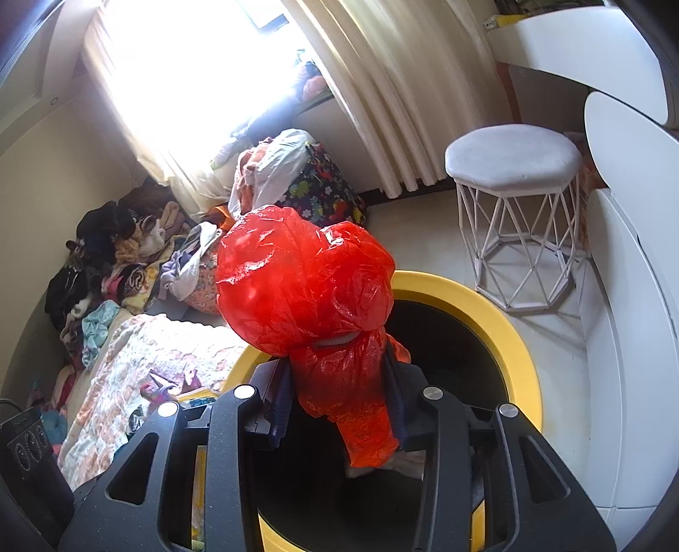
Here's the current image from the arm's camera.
how far between the red plastic bag at [306, 289] and pixel [131, 251]
Roughly is fine. Say it as you would aloud. One hundred eighty-six centimetres
If I drew a straight line from pixel [184, 160] to the yellow-rimmed bin at [501, 322], how long would it be? Roughly is fine. Say it as you would aloud. One hundred eighty-two centimetres
Along the viewing direction, how far away is pixel [469, 296]? Roughly is fine. Say it as you would aloud. Eighteen centimetres
whether the yellow-rimmed bin at [501, 322] is farther from the viewer than the red plastic bag at [306, 289]
Return a boolean. True
Which lies at the greater depth: pixel [436, 417] or pixel [224, 108]? Pixel [224, 108]
Quick check: how far is pixel [198, 264] from pixel [224, 108]? Roughly is fine. Say it as you would aloud. One hundred fourteen centimetres
Answer this for the image: pixel [181, 235] closer to the camera than pixel [131, 251]? Return a boolean. False
